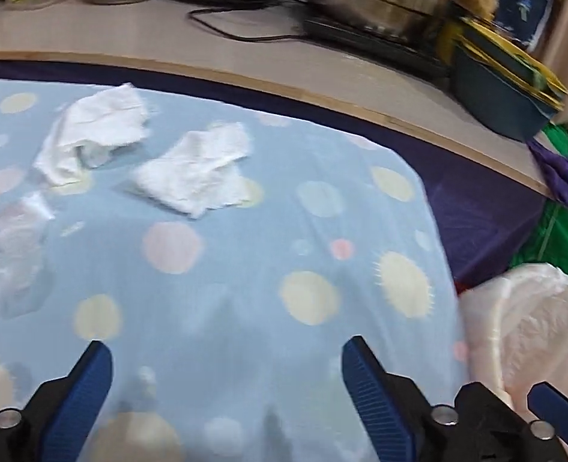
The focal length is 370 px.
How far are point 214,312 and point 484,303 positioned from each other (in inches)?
9.02

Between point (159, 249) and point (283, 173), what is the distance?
145 mm

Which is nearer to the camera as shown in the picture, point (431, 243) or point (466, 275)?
point (431, 243)

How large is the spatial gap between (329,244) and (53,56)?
0.443 meters

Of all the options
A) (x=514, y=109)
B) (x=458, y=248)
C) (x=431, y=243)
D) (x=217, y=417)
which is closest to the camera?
(x=217, y=417)

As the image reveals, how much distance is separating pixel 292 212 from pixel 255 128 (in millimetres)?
127

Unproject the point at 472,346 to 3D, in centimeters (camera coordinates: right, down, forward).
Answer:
(16.4, 9.5, 27.5)

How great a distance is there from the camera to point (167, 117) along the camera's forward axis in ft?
1.200

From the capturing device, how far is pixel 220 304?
0.792ft

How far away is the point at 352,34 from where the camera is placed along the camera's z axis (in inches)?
22.09

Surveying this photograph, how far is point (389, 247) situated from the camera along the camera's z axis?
12.75 inches

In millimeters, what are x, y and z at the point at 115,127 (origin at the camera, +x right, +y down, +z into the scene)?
(-141, -90, 284)

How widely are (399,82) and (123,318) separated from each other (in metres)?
0.539

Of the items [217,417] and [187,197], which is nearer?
[217,417]

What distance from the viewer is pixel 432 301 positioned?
301 millimetres

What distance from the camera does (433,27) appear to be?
0.593m

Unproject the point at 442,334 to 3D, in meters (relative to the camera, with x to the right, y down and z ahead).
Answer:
(0.136, 0.084, 0.281)

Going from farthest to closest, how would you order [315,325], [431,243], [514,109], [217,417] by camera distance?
[514,109], [431,243], [315,325], [217,417]

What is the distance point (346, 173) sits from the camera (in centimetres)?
37.9

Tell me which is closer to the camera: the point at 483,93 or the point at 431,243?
the point at 431,243

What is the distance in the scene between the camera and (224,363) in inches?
8.45

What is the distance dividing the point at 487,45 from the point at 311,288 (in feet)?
1.660

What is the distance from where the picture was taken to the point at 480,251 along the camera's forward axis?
2.365ft
